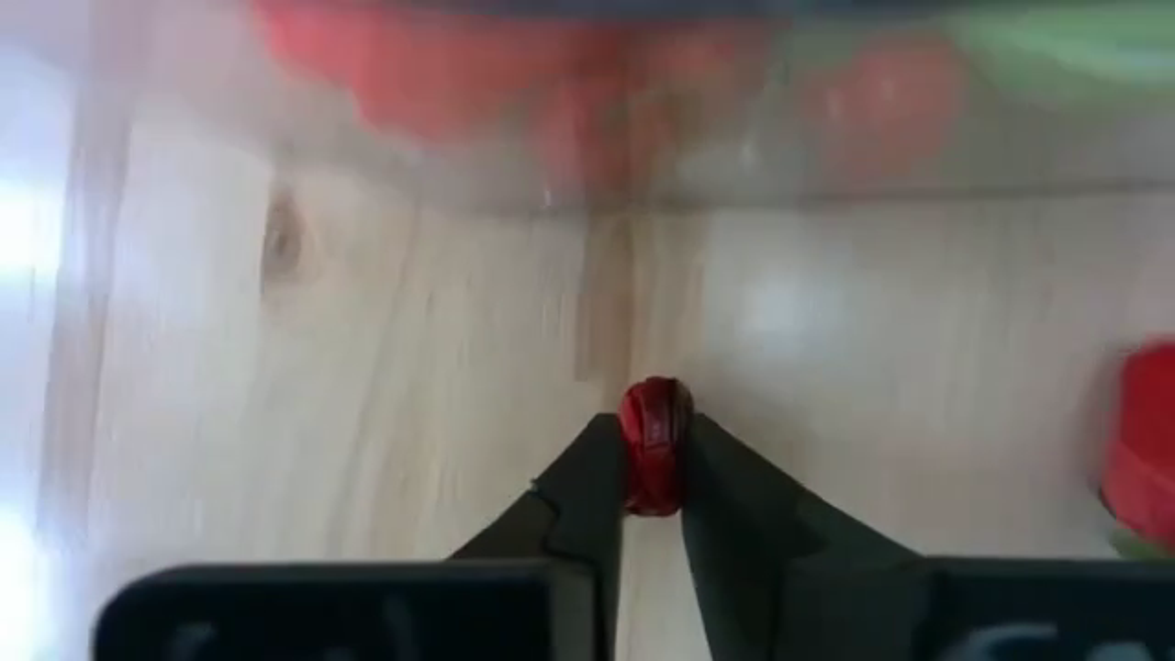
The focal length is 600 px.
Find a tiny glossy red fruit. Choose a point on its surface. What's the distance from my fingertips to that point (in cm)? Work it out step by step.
Where the fingertips would meet: at (647, 440), depth ≈ 11.0 cm
Tiny glossy red fruit: at (654, 443), depth ≈ 9.9 cm
Ahead = object depth - fingertip depth = 9.9 - 11.0 = -1.1 cm
Right of the fingertips ≈ 0.0 cm
Down from the fingertips ≈ -0.1 cm
Distance = sqrt(ahead^2 + right^2 + down^2) = sqrt((-1.1)^2 + 0.0^2 + (-0.1)^2) = 1.1 cm
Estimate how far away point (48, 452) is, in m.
0.123
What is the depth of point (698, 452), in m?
0.088
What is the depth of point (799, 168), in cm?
10.6
